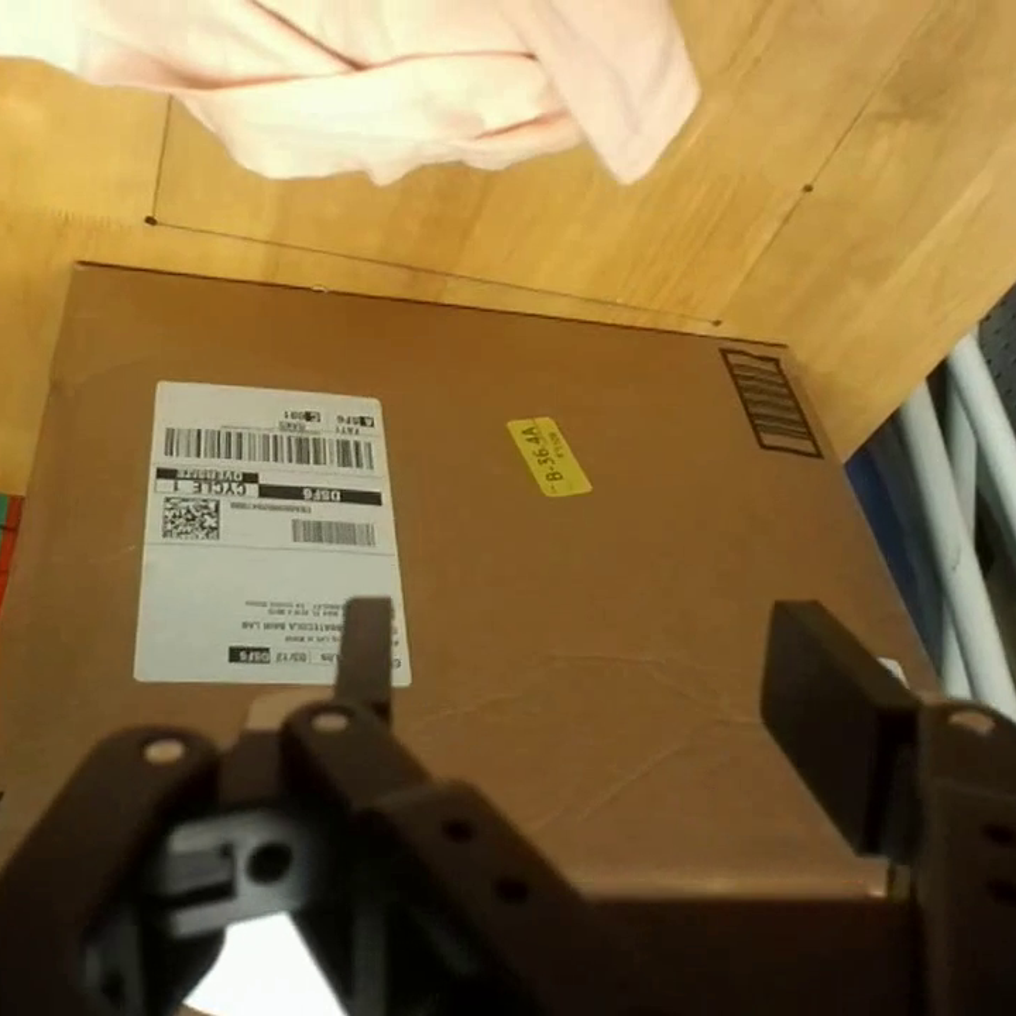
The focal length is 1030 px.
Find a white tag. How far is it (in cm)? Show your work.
Pixel: (268, 477)
Opposite edges: (145, 531), (393, 536)
Size in pixels = √((393 − 145)² + (536 − 531)²) = 248 px
Real size ≈ 10.2 cm
Distance from the camera = focal length × real size / size in pixels = 1030 × 10.2 / 248 = 42.4 cm
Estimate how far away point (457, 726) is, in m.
0.384
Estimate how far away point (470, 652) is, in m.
0.406
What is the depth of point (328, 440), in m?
0.468
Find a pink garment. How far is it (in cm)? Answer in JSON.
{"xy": [337, 86], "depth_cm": 38.0}
